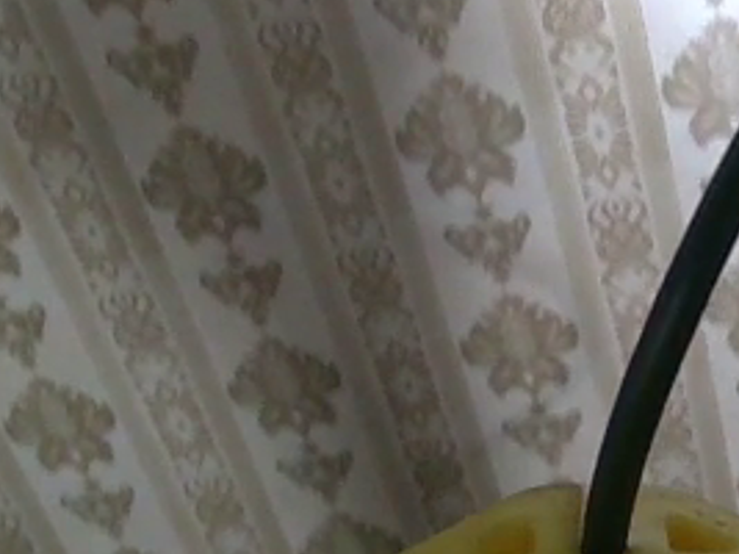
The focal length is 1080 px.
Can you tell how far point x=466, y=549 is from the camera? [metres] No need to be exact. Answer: 0.08 metres.
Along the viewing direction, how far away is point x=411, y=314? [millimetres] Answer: 627 millimetres.
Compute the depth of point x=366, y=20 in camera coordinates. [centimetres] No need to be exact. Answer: 54 centimetres.
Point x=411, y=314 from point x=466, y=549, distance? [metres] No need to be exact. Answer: 0.55 metres.
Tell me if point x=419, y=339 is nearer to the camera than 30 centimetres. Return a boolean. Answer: False
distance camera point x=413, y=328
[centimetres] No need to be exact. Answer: 63 centimetres.
